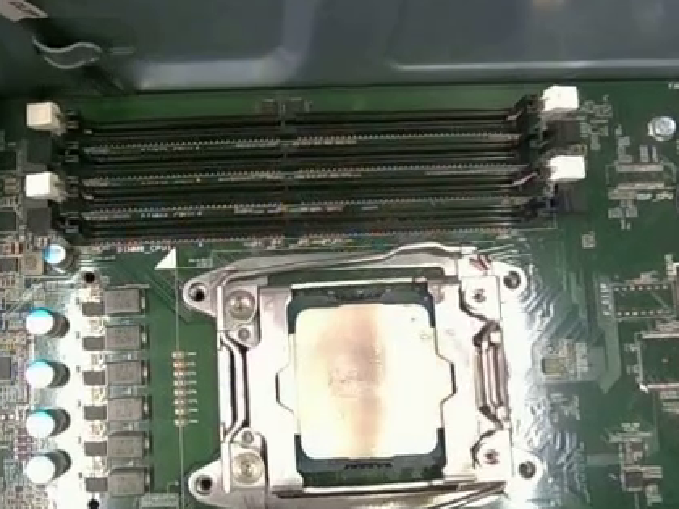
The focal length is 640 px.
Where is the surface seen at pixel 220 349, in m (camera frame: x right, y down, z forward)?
(-0.035, 0.028, 0.183)

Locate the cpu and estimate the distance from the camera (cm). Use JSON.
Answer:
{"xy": [374, 383], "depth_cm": 18.2}

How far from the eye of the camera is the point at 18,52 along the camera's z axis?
17.3 cm

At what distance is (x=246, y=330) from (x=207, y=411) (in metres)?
0.026

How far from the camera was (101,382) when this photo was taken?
17.8cm

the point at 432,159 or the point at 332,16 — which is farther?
the point at 432,159

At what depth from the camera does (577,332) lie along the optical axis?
0.202 metres

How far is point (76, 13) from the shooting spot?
164 millimetres

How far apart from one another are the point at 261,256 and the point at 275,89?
5.4 cm

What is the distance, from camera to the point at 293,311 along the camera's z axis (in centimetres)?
18.6

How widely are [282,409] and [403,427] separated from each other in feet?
0.114

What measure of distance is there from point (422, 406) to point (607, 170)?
96mm

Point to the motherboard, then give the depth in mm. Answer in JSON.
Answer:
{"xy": [592, 387], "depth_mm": 199}

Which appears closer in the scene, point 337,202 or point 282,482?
point 282,482

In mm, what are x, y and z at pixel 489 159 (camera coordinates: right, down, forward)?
(45, -29, 205)

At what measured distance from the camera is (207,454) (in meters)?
0.180

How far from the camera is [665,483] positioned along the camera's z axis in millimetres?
196

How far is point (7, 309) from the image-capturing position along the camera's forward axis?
0.592 ft
